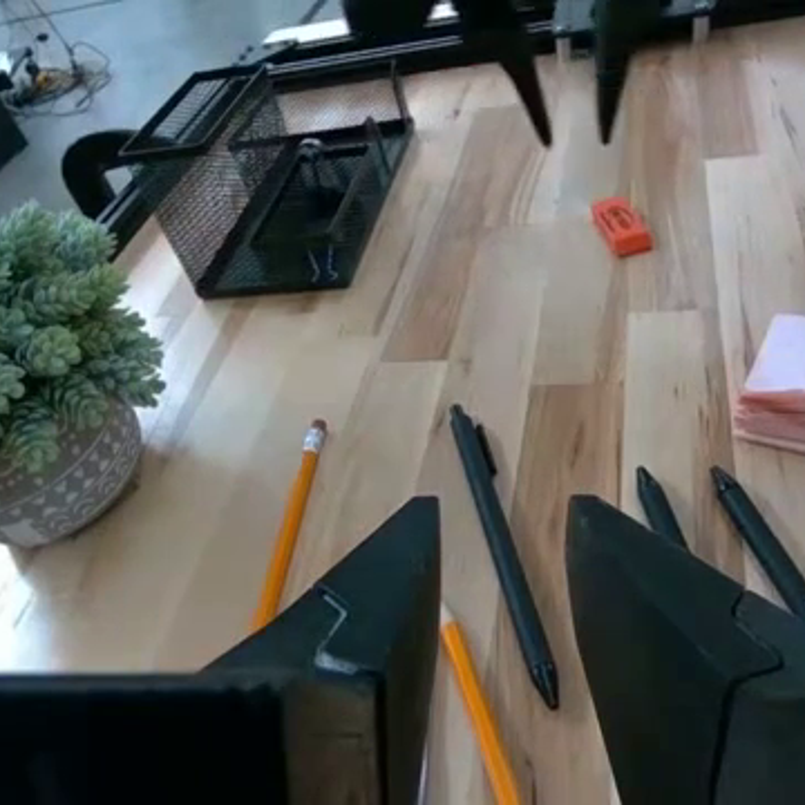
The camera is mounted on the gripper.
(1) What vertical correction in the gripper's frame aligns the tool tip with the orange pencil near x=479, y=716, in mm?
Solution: Down: 123mm.
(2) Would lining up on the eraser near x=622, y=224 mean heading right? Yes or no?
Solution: Yes.
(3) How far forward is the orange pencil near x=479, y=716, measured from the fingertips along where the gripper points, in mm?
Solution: 94mm.
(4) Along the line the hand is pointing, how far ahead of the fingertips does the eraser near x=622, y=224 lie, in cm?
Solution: 32.2cm.
